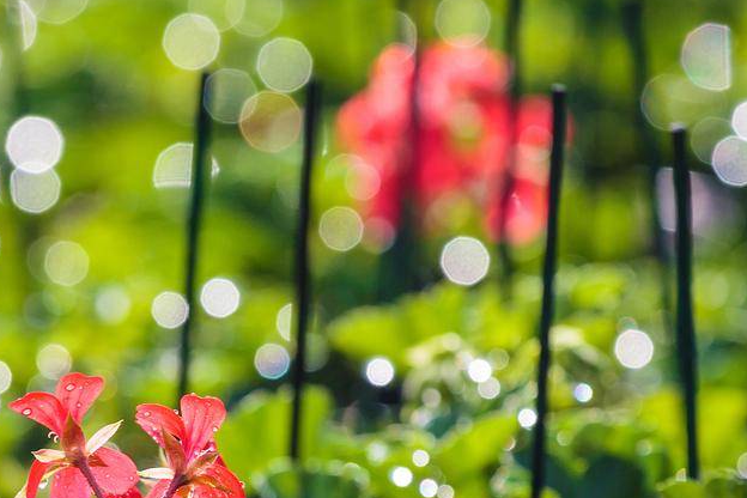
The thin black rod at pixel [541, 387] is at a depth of 80 centimetres.
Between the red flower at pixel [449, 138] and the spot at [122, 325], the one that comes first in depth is the spot at [122, 325].
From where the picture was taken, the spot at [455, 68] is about 132 centimetres away.
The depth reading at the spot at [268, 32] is 176 centimetres.
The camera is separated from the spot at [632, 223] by 146 centimetres.
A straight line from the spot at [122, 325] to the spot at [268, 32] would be 68 centimetres long.
